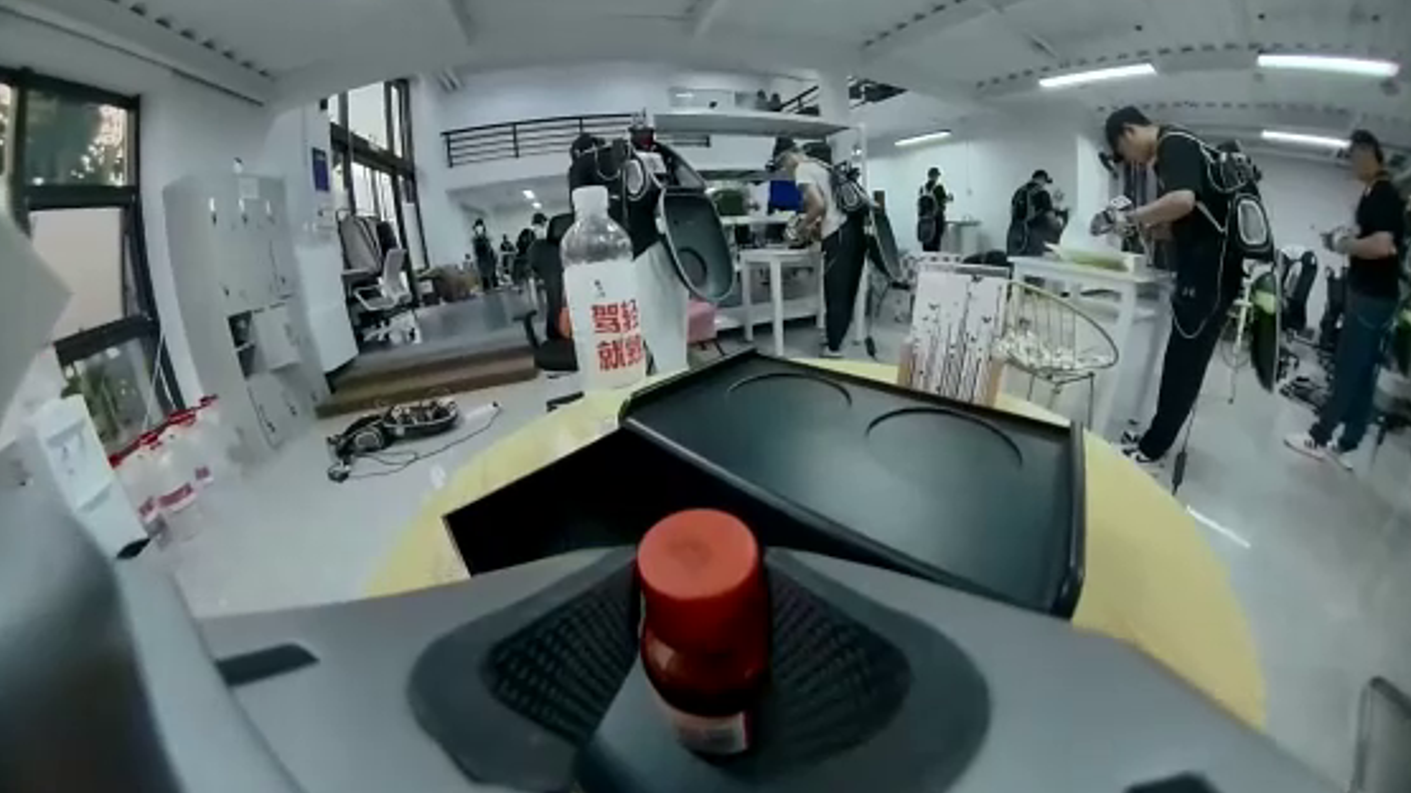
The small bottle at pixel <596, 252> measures 6.1 cm across.
